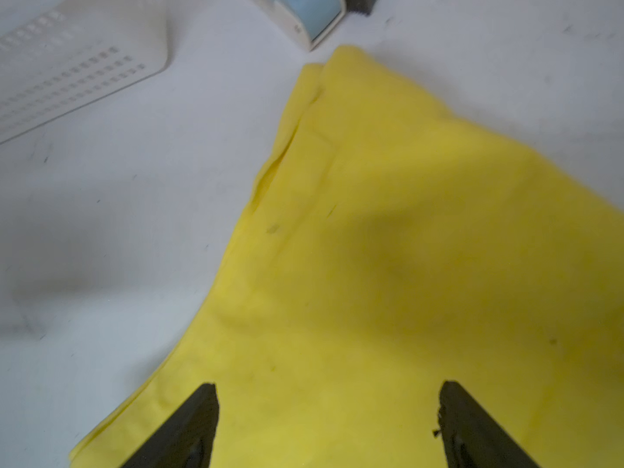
Along the approach direction, how far must the gripper still advance to reach the bright yellow cotton trousers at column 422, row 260? Report lengths in centimetres. A rough figure will do. Answer in JSON. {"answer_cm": 9}
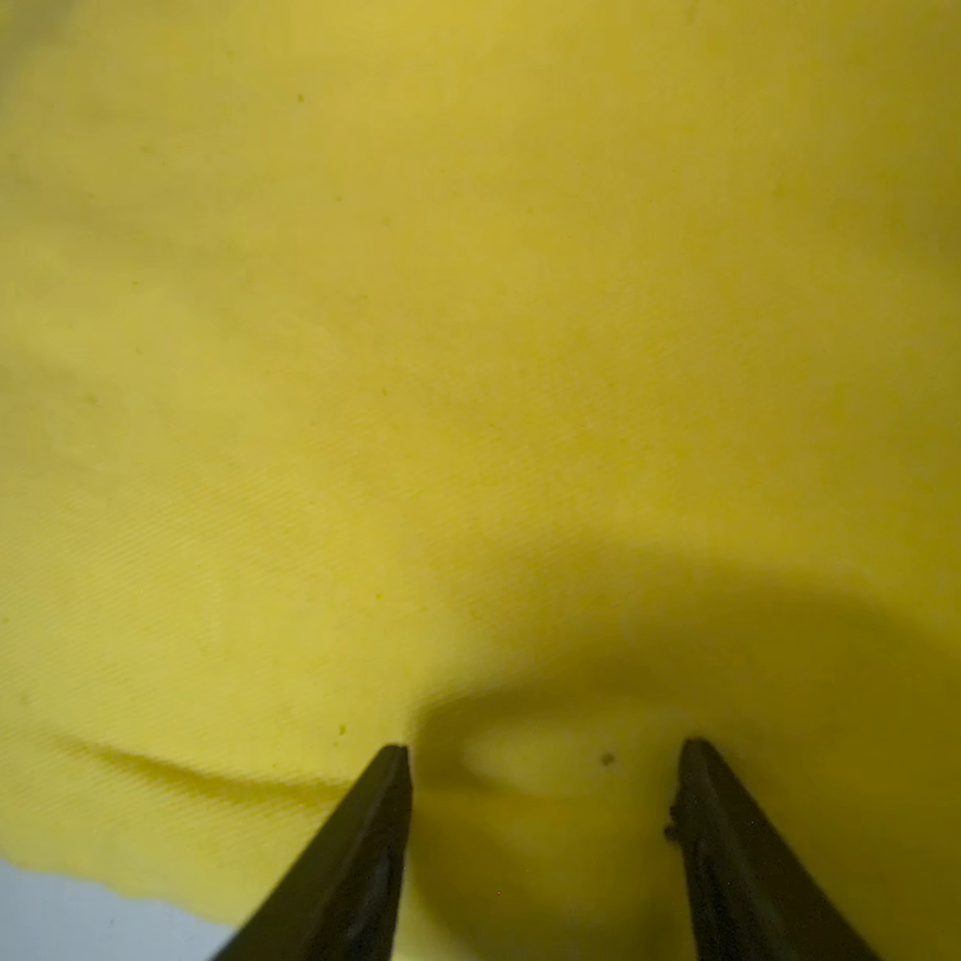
Along the approach direction, how far must the gripper still advance to reach the bright yellow cotton trousers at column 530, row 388? Report lengths in centimetres. A rough figure will do. Answer in JSON. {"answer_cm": 3}
